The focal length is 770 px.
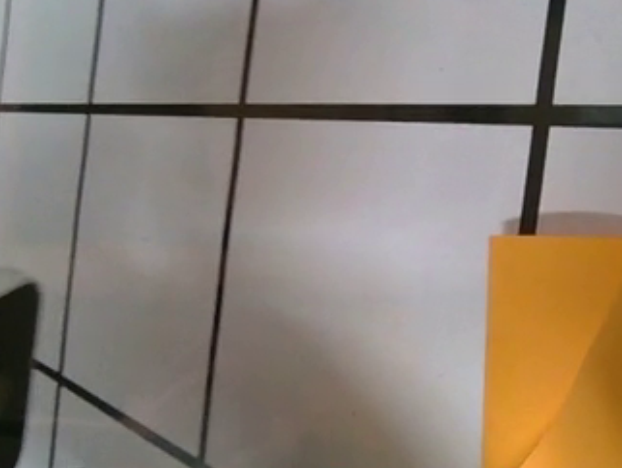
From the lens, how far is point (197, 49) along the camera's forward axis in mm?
235

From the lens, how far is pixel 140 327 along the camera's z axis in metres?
0.252

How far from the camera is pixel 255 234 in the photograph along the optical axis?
206 millimetres

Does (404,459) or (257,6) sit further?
(257,6)

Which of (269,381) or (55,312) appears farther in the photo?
(55,312)

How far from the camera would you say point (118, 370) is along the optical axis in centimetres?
26.2

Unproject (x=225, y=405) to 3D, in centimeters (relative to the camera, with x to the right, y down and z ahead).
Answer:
(-2.3, 4.6, 21.2)

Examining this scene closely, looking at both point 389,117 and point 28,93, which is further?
point 28,93

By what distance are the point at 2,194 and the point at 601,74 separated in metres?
0.296

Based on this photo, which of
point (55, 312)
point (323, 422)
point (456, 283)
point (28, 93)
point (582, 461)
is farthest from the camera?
point (28, 93)

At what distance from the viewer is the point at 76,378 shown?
0.940 ft

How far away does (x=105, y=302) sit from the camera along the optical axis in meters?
0.272

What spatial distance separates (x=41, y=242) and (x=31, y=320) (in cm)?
17.8

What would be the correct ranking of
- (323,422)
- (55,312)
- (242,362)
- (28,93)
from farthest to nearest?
(28,93) → (55,312) → (242,362) → (323,422)

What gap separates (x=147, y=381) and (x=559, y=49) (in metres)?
0.167

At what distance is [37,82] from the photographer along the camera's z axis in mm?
334

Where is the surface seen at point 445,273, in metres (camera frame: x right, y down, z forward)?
(0.027, 0.008, 0.153)

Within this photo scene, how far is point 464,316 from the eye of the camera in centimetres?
14.9

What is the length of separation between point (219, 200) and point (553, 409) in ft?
0.395

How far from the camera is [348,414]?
0.174 m

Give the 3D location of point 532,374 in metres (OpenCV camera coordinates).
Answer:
(0.040, 0.025, 0.134)

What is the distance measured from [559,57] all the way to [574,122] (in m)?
0.013

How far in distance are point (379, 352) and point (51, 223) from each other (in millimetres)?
189
